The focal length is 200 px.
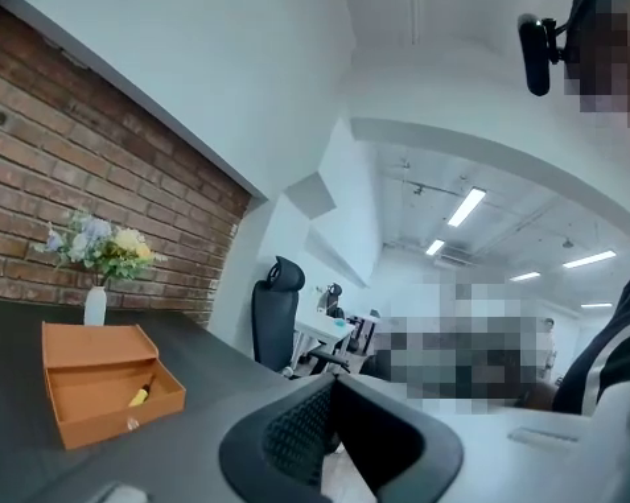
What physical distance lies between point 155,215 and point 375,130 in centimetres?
129.4

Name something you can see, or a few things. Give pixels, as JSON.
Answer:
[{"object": "screwdriver", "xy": [143, 396]}, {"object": "box", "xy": [106, 382]}]

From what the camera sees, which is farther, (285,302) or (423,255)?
(423,255)

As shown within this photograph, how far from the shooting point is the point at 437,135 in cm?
101.0

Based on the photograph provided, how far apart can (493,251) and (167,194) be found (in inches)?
215.32

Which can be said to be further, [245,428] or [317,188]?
[317,188]

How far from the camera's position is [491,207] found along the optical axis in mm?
2553

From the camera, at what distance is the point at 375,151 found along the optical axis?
2641mm

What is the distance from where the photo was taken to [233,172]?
83.2 cm

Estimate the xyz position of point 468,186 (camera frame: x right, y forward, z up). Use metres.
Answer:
(2.226, 2.461, 1.041)

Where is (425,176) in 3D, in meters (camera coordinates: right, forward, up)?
(1.623, 2.689, 1.175)

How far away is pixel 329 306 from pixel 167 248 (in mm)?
2169

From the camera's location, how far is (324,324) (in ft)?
5.338

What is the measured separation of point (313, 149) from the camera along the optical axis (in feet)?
3.374

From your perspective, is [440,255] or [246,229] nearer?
[246,229]

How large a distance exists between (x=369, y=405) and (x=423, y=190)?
3.618m

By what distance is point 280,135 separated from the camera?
97.4 cm

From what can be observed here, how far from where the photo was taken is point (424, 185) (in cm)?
286.1
